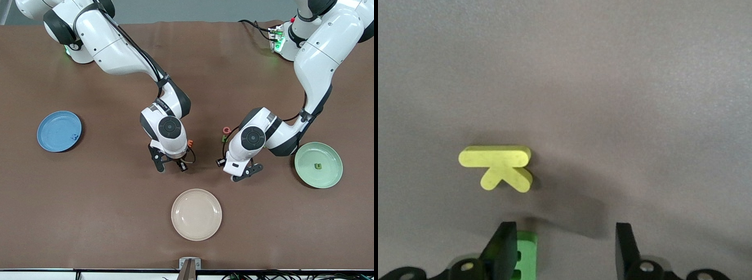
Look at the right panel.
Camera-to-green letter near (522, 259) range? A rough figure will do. ~169 mm
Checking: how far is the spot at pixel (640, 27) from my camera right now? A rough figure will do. ~141 mm
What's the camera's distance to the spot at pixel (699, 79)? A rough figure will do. ~146 mm
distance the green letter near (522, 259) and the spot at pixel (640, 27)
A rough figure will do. ~130 mm
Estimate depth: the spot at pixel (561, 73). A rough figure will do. ~148 mm
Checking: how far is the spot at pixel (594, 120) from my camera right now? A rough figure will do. ~154 mm
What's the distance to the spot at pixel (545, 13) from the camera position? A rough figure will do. ~141 mm
